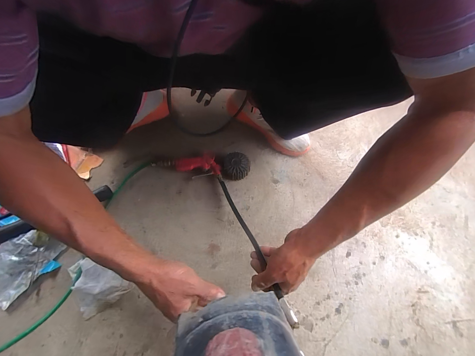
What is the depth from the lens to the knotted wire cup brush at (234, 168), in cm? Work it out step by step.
Edge pixels: (236, 151), (236, 180)
Real size parallel to the image plane ≈ 7.6 cm
Apparent size = 180 − 151 = 29 px
Focal length ≈ 220 px
Distance from the camera = focal length × real size ÷ apparent size = 220 × 7.6 ÷ 29 = 57.7 cm
